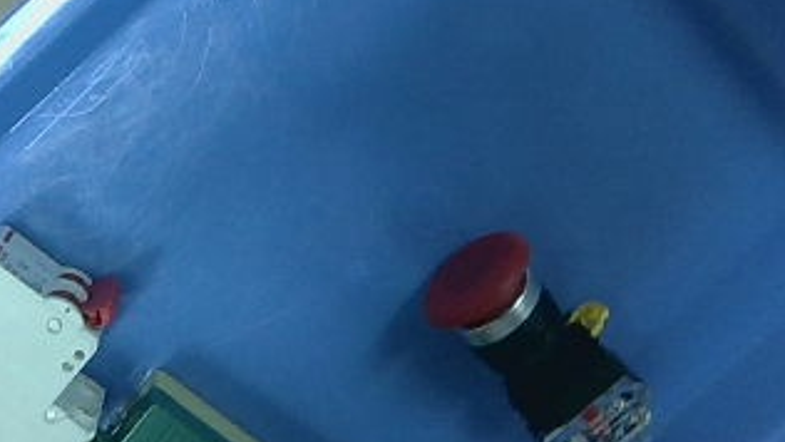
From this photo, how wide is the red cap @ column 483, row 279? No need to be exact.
36 mm

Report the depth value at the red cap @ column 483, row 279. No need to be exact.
343 mm

